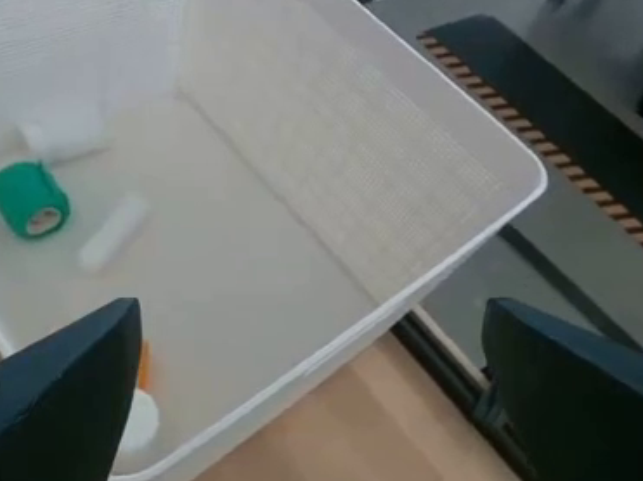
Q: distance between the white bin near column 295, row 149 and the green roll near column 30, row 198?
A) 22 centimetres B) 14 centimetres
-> A
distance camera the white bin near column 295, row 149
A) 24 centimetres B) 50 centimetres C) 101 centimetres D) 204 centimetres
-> B
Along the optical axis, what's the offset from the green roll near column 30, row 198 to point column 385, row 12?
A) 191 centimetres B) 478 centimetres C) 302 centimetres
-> A
